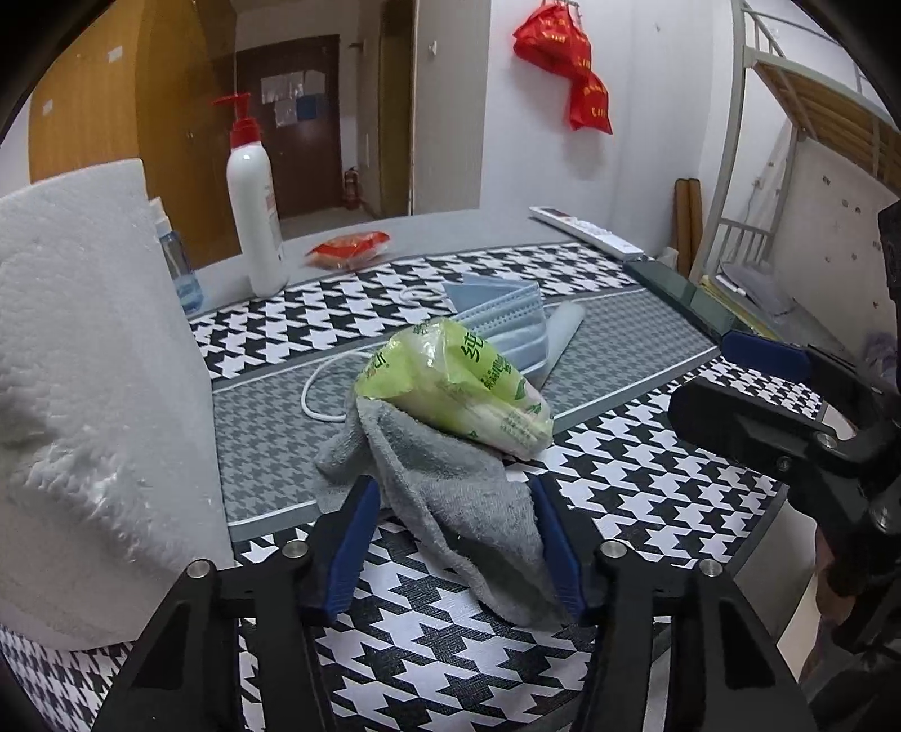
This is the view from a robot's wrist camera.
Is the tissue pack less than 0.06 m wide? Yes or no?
Yes.
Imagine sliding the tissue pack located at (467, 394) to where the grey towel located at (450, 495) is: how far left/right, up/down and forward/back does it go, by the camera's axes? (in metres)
Left: 0.01 m; down: 0.04 m; back: 0.02 m.
